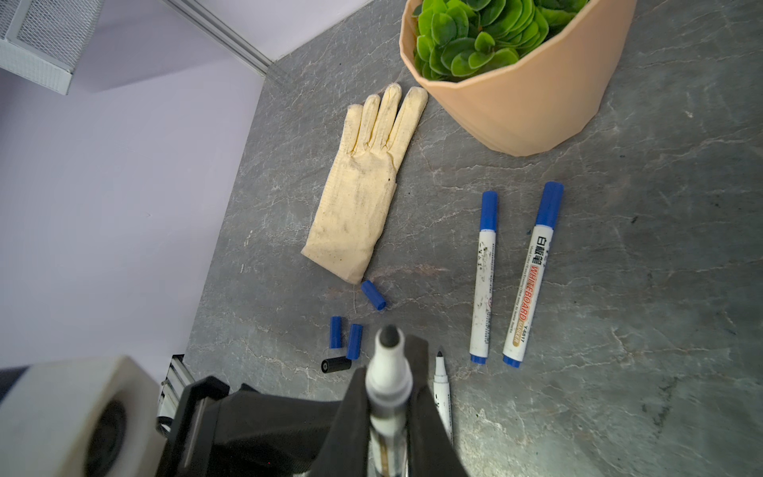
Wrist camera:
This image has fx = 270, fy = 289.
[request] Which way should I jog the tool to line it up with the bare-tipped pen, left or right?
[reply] right
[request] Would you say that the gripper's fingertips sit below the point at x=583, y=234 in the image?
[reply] yes
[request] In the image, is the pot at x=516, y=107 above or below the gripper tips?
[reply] above
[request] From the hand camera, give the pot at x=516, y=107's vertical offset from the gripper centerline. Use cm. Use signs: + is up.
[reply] 7.6
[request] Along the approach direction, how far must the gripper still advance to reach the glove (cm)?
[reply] 27.0
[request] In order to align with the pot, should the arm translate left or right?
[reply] right
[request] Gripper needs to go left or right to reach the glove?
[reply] left
